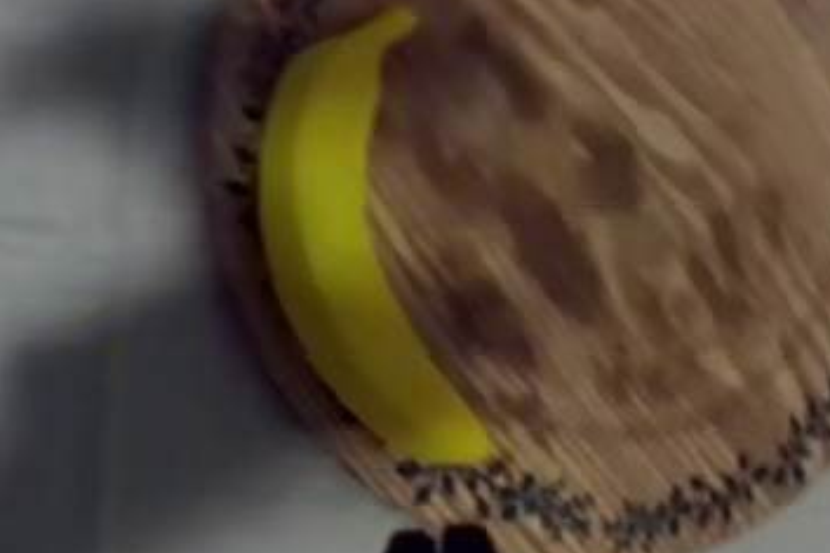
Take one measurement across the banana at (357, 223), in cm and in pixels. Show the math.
Actual span: about 12.6 cm
Endpoints: (323, 43), (401, 457)
Apparent span = sqrt((401 - 323)^2 + (457 - 43)^2) = 421 px
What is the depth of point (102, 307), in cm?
26.9
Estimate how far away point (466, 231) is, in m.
0.303
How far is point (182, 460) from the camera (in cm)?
28.3
